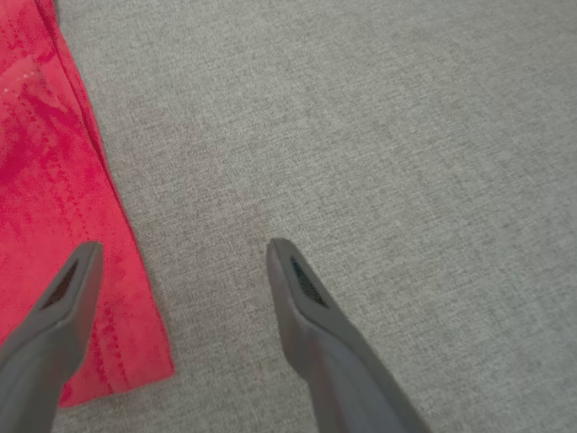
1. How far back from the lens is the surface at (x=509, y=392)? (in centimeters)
It's roughly 12.9 centimeters from the lens.
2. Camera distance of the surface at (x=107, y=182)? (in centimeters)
I'd estimate 14.1 centimeters.
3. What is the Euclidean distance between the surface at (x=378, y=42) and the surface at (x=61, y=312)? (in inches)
They're about 6.7 inches apart.
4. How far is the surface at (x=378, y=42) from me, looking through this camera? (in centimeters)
Estimated at 19.2 centimeters.
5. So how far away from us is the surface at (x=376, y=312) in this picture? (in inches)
Close to 5.2 inches.
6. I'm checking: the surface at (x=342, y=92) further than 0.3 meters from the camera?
no
